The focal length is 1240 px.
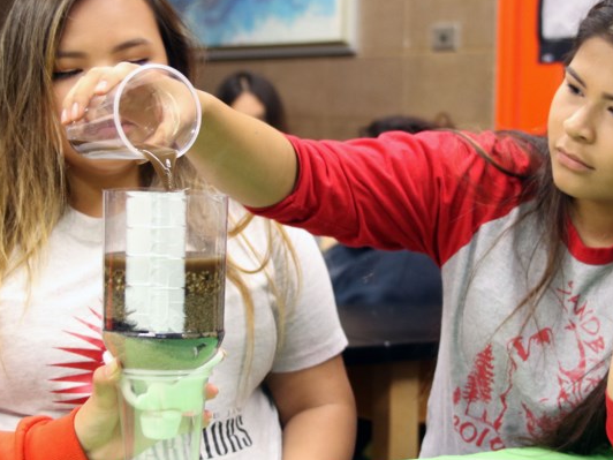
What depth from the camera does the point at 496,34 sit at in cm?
417

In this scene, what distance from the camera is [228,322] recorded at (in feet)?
5.23

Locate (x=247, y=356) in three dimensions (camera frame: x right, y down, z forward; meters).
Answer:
(-0.08, 0.16, 1.62)

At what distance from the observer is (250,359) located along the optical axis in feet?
5.35

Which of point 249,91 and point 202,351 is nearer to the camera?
point 202,351

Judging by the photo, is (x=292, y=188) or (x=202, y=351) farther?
(x=292, y=188)

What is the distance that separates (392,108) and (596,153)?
313 centimetres

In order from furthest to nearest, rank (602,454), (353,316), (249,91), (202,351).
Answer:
(249,91), (353,316), (602,454), (202,351)

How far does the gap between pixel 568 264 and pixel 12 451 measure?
0.74 metres

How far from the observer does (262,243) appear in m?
1.68

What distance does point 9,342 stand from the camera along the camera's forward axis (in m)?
1.51

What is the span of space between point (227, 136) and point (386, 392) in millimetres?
1119

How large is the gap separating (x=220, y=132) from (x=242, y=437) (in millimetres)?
450

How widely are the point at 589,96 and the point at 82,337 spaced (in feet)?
2.24

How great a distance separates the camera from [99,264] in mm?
1566

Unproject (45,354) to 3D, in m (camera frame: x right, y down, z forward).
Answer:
(-0.31, 0.15, 1.51)

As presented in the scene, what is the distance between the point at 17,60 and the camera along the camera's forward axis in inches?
60.6

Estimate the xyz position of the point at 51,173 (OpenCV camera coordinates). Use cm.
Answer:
(-32, -7, 156)

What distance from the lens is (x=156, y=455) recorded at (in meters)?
1.04

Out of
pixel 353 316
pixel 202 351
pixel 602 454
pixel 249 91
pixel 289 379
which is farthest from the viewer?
pixel 249 91

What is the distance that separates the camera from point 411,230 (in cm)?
165

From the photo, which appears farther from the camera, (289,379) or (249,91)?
(249,91)

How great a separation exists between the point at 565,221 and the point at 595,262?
68 mm
